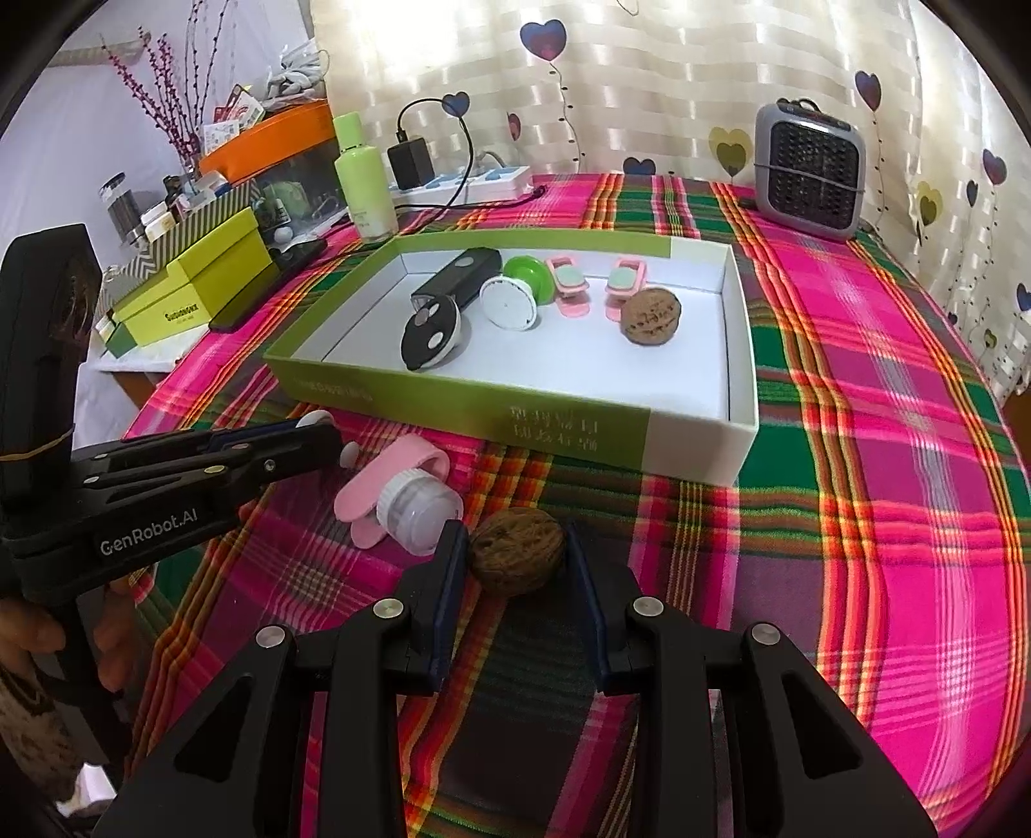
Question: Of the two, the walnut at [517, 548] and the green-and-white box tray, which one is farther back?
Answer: green-and-white box tray

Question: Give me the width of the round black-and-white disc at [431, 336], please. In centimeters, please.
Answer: 4.2

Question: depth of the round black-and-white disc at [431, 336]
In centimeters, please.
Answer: 19.9

